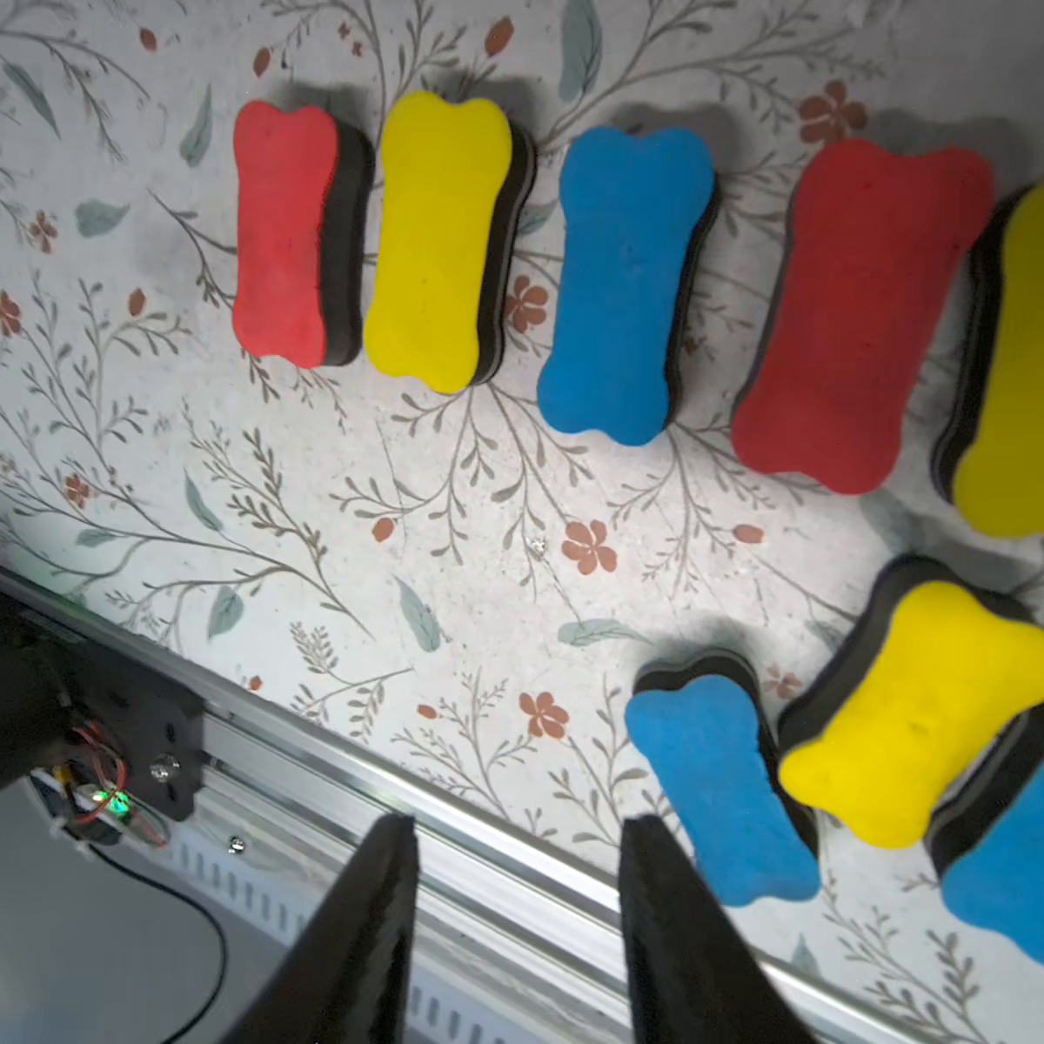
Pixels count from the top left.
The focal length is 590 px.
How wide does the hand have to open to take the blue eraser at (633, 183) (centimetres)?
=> approx. 3 centimeters
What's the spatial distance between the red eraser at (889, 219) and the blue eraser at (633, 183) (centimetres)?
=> approx. 6 centimeters
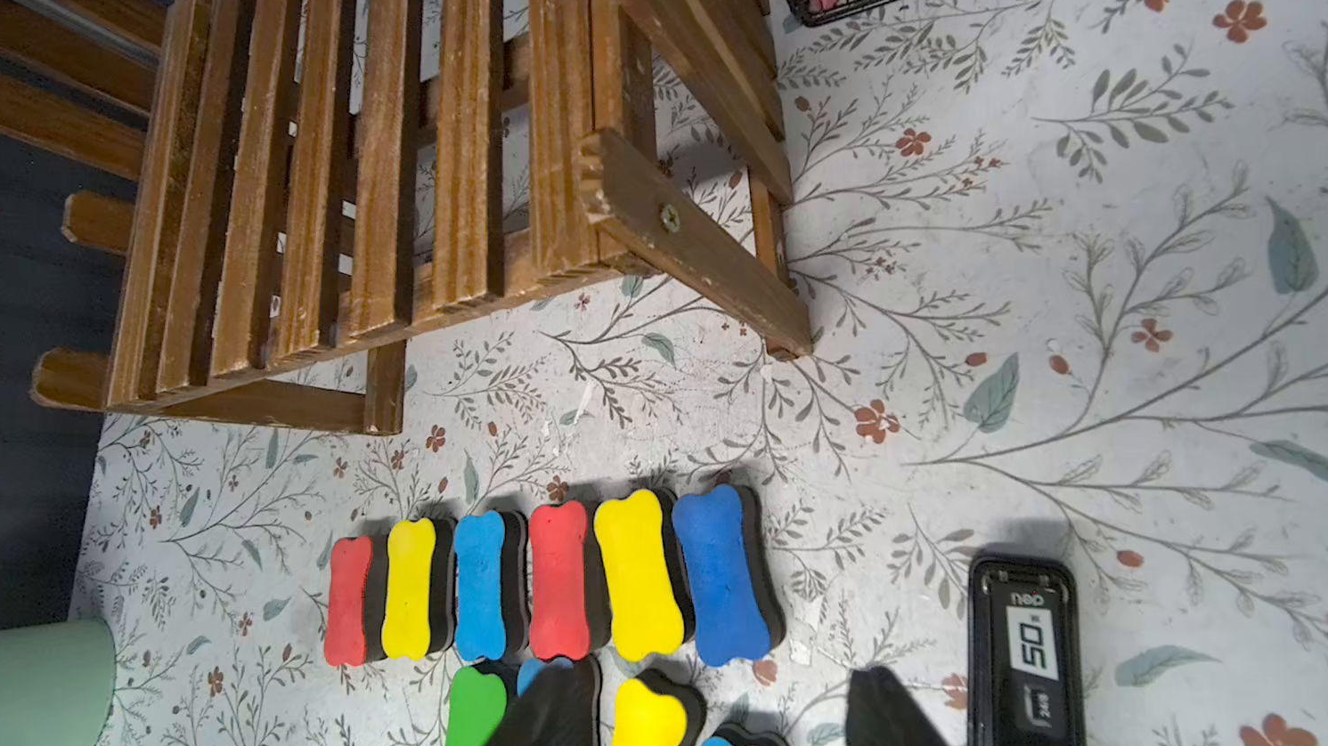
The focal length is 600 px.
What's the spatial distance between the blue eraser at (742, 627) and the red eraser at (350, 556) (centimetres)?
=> approx. 27 centimeters
